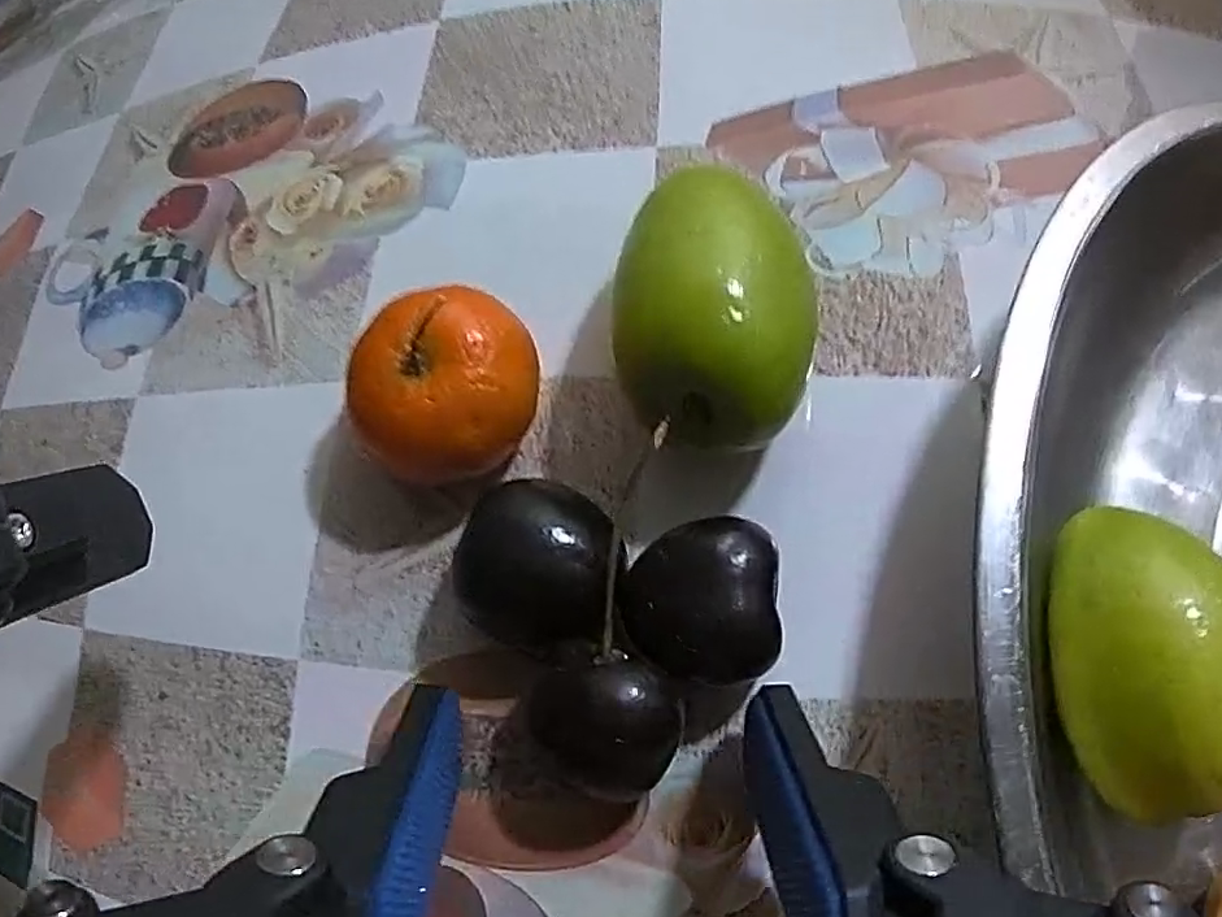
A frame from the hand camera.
**If you ran np.fliplr on the photo, which side would the green fruit at (1157, 638) appear on, left or right?**
Left

**To keep the tangerine at (443, 374) from colliding with the green fruit at (1157, 638), which sideways direction in the image should it not be moved, left or right?**
Right

